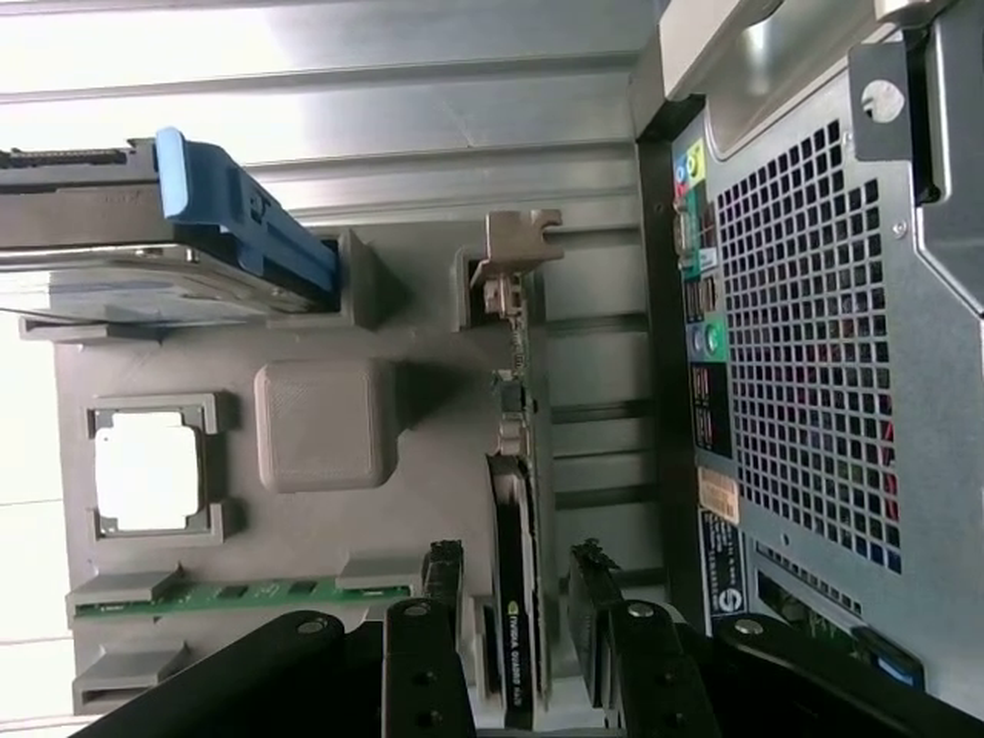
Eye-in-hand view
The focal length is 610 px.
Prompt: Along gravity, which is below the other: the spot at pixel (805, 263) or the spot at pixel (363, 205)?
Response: the spot at pixel (363, 205)

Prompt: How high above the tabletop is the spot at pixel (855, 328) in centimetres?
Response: approx. 13.2 centimetres

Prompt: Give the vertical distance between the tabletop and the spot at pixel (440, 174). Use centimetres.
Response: approx. 0.0 centimetres

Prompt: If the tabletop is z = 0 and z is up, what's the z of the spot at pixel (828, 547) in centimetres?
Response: approx. 11.3 centimetres

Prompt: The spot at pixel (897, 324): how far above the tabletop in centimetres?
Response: approx. 14.6 centimetres

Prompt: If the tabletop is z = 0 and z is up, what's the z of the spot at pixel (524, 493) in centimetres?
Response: approx. 7.8 centimetres

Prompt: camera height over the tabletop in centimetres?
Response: approx. 27.3 centimetres

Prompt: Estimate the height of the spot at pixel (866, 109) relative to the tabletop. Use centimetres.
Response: approx. 15.5 centimetres

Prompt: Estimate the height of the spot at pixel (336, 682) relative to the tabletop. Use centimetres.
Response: approx. 17.7 centimetres

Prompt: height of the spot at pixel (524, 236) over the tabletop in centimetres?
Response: approx. 12.4 centimetres

